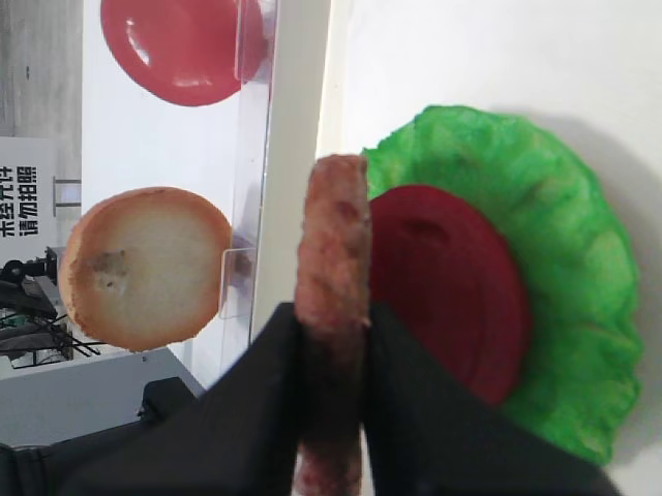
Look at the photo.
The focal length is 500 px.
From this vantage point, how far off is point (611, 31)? 0.142 m
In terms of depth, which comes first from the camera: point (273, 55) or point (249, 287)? Point (273, 55)
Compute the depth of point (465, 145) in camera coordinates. 0.154 m
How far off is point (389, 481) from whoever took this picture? 0.080 m
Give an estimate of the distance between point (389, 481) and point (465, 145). 0.104 m
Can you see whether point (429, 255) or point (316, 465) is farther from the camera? Point (429, 255)
